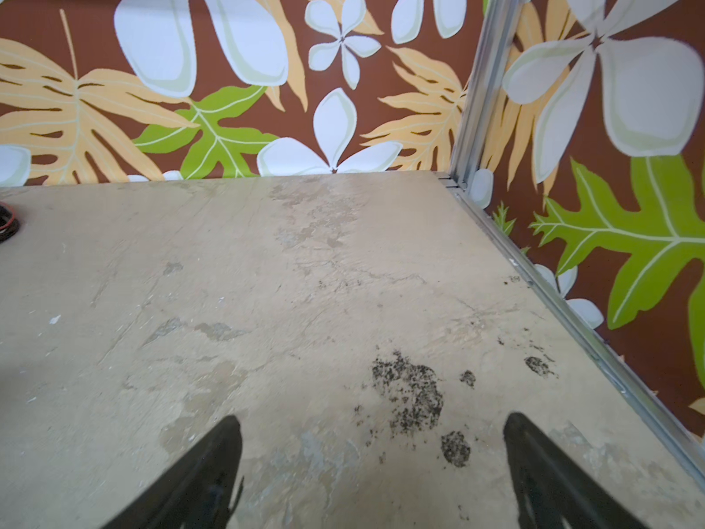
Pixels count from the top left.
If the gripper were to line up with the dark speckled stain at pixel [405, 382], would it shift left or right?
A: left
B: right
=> B
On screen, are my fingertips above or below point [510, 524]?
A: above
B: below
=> A
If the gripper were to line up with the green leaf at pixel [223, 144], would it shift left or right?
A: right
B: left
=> B
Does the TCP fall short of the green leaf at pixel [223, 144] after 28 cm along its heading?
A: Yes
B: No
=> A
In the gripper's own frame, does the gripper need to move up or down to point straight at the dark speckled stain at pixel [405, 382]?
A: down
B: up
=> A
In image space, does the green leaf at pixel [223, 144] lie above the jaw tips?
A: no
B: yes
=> B
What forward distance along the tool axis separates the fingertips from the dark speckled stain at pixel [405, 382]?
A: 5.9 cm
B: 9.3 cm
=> B
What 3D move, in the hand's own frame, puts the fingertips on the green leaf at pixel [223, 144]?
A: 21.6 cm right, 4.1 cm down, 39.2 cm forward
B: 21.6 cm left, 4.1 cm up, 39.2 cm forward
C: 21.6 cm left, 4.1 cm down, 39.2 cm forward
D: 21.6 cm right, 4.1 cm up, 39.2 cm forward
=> B
